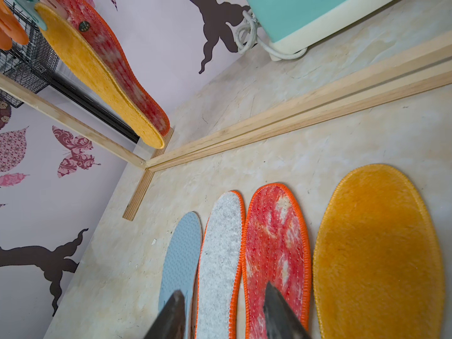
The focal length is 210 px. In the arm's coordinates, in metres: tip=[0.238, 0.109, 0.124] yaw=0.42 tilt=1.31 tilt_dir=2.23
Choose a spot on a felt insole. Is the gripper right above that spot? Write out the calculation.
Felt insole: at (378, 271)
Spot straight below the gripper: (322, 336)
Error right in the image ≈ 0.051 m
Error up in the image ≈ 0.030 m
Image right, in the arm's axes = (cos(yaw), sin(yaw)) = (cos(0.42), sin(0.42)) = (0.913, 0.408)
Image up, in the arm's axes = (-sin(yaw), cos(yaw)) = (-0.408, 0.913)
Move = error right · image right + error up · image up = 0.051 · (0.913, 0.408) + 0.030 · (-0.408, 0.913) = (0.034, 0.048) m
Goal = tip + move = (0.238, 0.109) + (0.034, 0.048) = (0.272, 0.157) m
Distance to move = √(0.034² + 0.048²) = 0.059 m
Lined up (within 0.02 m)? 0.059 ≥ 0.02, so no
